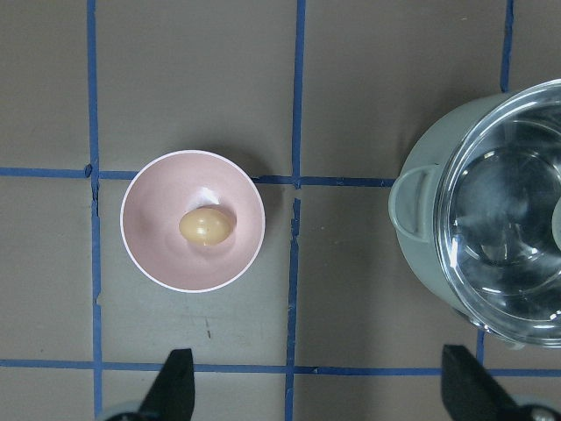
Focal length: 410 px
The lateral offset of the egg from the gripper fingertips is 0.100 m to the left.
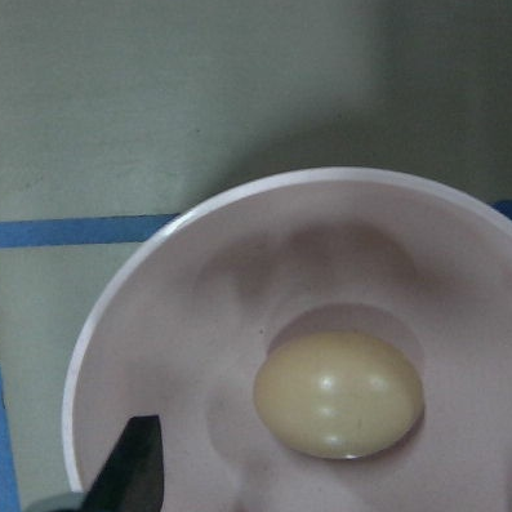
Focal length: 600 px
The lateral offset of the pink bowl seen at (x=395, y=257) from the gripper fingertips is 0.023 m to the right.
